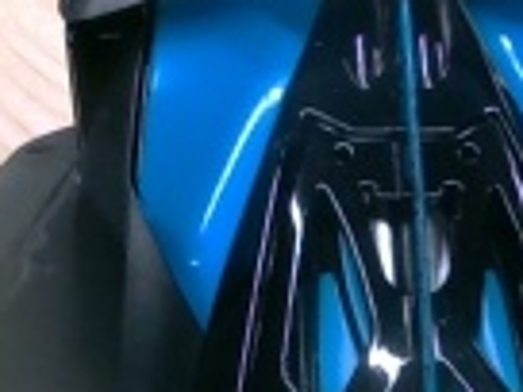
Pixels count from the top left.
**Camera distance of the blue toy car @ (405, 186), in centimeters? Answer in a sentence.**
In camera coordinates, the blue toy car @ (405, 186) has a depth of 7.4 cm.

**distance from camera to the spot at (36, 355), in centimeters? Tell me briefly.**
The spot at (36, 355) is at a depth of 7.3 cm.

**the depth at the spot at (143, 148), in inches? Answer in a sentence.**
The z-distance from the camera to the spot at (143, 148) is 3.0 in.

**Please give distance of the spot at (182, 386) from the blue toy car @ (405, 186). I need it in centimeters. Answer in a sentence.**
The direct distance between the spot at (182, 386) and the blue toy car @ (405, 186) works out to 2.6 cm.

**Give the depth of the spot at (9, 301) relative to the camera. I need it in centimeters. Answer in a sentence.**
From where the picture was taken, the spot at (9, 301) is about 6.8 cm away.

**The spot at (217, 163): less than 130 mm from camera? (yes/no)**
Yes

